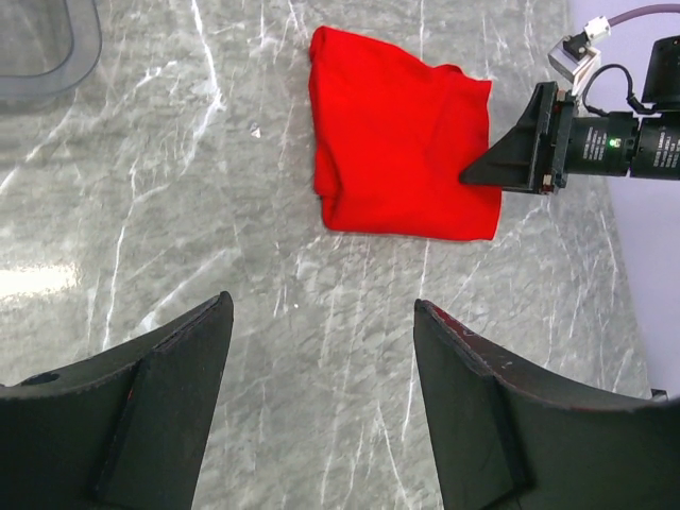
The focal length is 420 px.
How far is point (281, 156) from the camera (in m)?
0.38
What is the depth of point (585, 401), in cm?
6.4
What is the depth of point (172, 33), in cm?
34.8
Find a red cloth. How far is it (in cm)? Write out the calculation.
Location: (402, 122)
Endpoints: (402, 234), (408, 55)
Apparent span = √((408 − 402)² + (234 − 55)²) = 179 px
Real span ≈ 19.0 cm
Distance = focal length × real span / apparent span = 420 × 19.0 / 179 = 44.6 cm
